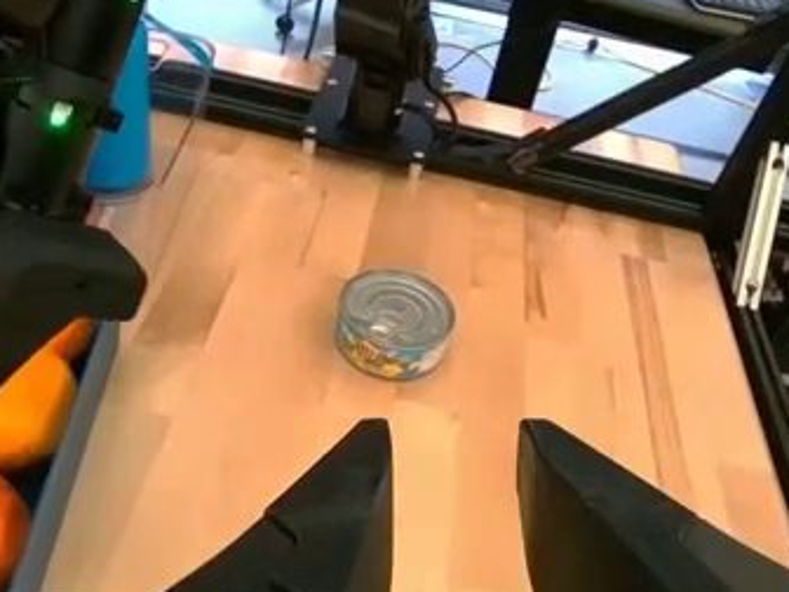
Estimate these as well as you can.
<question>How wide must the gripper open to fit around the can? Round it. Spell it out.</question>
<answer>eight centimetres</answer>
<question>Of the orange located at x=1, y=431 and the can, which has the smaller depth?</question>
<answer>the orange</answer>
